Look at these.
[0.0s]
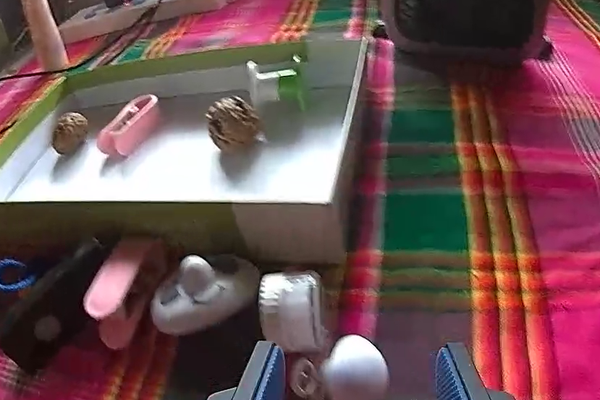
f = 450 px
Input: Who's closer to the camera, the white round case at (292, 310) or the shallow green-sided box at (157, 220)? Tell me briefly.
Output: The white round case is nearer the lens.
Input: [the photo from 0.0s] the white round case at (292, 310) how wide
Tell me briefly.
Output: Roughly 2cm.
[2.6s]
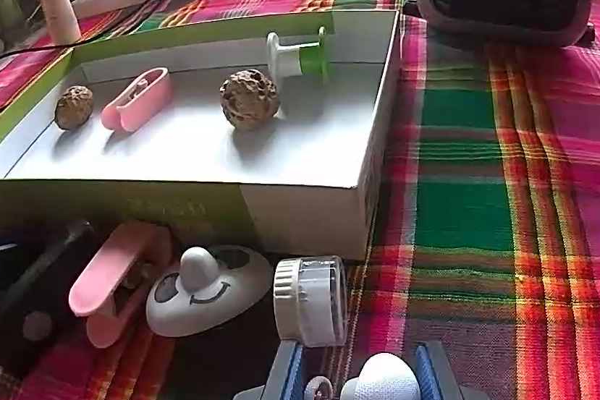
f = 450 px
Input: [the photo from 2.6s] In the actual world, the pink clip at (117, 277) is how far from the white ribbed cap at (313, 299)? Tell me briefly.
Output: About 7cm, straight-line.
